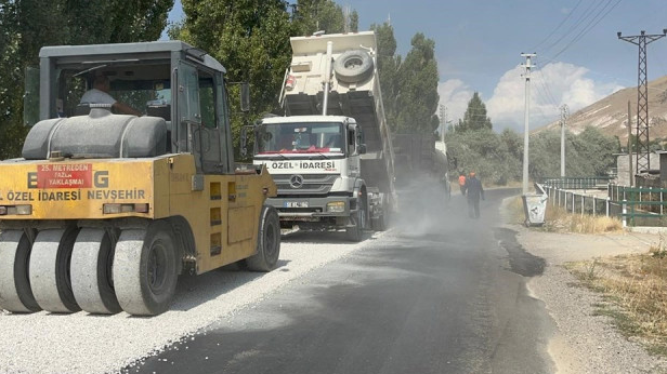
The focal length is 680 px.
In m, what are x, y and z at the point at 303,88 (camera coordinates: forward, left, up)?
(16.98, 0.75, 2.48)

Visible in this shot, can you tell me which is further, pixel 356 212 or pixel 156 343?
pixel 356 212

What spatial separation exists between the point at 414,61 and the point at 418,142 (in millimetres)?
36422

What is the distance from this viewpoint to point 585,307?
837 centimetres

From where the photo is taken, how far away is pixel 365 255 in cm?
1307

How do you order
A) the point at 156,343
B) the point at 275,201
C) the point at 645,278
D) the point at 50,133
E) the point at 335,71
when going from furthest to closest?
the point at 335,71
the point at 275,201
the point at 645,278
the point at 50,133
the point at 156,343

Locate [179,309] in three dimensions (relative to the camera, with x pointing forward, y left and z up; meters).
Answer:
(7.79, 1.76, -1.40)

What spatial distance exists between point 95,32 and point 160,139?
312 inches

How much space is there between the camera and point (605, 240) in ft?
53.5

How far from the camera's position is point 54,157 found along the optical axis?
23.7ft

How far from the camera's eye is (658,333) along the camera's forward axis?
6.98m

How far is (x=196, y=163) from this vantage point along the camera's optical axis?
8177 millimetres

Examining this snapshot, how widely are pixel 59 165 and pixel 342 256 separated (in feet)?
21.8

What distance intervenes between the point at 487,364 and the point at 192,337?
270 centimetres

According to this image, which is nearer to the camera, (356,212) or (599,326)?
(599,326)

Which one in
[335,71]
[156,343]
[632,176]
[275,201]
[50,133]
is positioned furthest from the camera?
[632,176]

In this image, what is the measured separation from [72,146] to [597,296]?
6823 mm

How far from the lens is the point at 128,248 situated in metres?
7.04

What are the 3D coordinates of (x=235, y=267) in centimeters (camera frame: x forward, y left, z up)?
(1080, 155, -127)

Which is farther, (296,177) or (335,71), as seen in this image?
(335,71)

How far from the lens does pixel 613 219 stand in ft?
62.1

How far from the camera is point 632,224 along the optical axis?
19.5m

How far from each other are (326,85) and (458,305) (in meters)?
9.55
